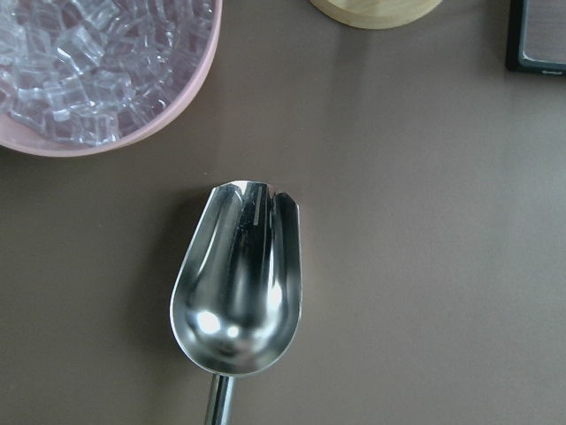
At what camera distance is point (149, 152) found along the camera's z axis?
349 mm

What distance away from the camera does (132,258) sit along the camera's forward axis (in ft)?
1.16

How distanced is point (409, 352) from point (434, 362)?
0.02 m

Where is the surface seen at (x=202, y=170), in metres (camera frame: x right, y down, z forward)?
(-0.069, -0.035, 0.349)

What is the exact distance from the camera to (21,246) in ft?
1.15

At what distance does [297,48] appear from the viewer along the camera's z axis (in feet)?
1.14

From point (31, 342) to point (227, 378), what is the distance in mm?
181

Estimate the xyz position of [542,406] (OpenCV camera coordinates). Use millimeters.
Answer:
(223, 168, 350)

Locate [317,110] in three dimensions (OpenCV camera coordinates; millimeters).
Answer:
(28, -86, 349)

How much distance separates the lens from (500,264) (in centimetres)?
35.0

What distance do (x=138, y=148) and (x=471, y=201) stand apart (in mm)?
288

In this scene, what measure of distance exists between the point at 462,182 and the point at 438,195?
0.02 metres

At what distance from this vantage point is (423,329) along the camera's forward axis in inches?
13.81

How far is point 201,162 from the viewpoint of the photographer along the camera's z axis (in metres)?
0.35

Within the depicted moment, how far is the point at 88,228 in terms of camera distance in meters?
0.35

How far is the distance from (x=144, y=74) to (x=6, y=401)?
0.30 metres

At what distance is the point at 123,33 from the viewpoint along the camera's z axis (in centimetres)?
29.0

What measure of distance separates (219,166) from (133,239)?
9.8cm
